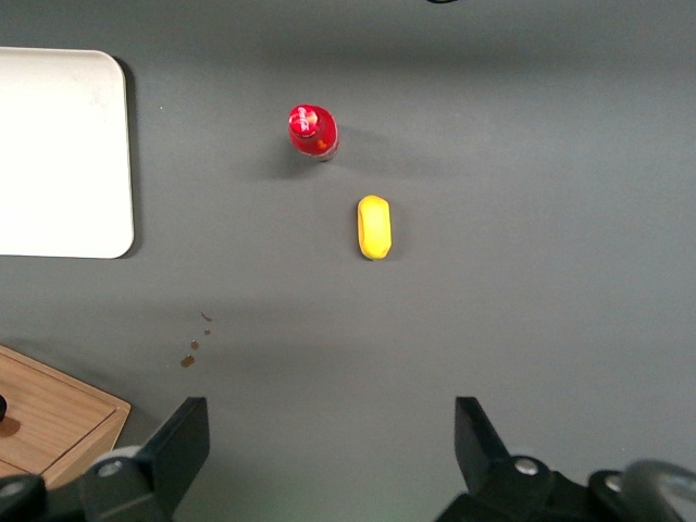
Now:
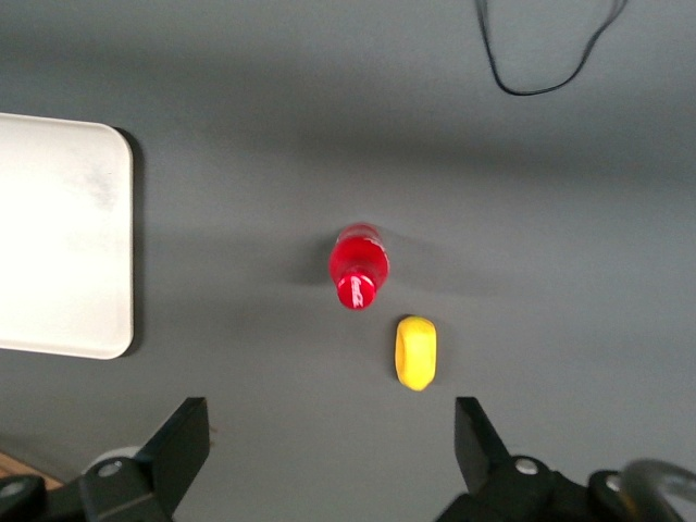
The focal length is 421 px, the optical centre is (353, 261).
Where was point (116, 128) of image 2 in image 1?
[110, 55]
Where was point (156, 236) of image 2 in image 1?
[149, 147]
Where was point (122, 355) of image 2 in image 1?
[125, 254]
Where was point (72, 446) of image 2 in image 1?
[86, 345]
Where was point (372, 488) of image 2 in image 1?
[351, 361]
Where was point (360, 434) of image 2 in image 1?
[336, 311]
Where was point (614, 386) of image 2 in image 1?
[549, 249]
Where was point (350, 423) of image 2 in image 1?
[326, 301]
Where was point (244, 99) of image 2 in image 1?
[215, 23]
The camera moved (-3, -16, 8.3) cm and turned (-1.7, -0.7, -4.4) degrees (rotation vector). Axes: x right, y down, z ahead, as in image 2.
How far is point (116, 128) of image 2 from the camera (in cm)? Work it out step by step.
In image 1: (110, 55)
Lens distortion: small
Corrected for the turn = (110, 55) rotated by (1.7, 0.7, 4.4) degrees = (130, 23)
Disparity in y = 23 − 128 = -105 px
Pixels from centre = 23 − 261 = -238 px
Depth = (focal length × move down − pixels from centre × move ahead) / disparity = (421 × (-16) − (-238) × 8.3) / (-105) = (-6736 − (-1975.4)) / (-105) = -4760.6 / (-105) = 45.3 cm
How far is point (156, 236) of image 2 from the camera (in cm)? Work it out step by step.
In image 1: (149, 147)
Lens distortion: small
Corrected for the turn = (149, 147) rotated by (1.7, 0.7, 4.4) degrees = (163, 119)
Disparity in y = 119 − 236 = -117 px
Pixels from centre = 119 − 261 = -142 px
Depth = (focal length × move down − pixels from centre × move ahead) / disparity = (421 × (-16) − (-142) × 8.3) / (-117) = (-6736 − (-1178.6)) / (-117) = -5557.4 / (-117) = 47.5 cm
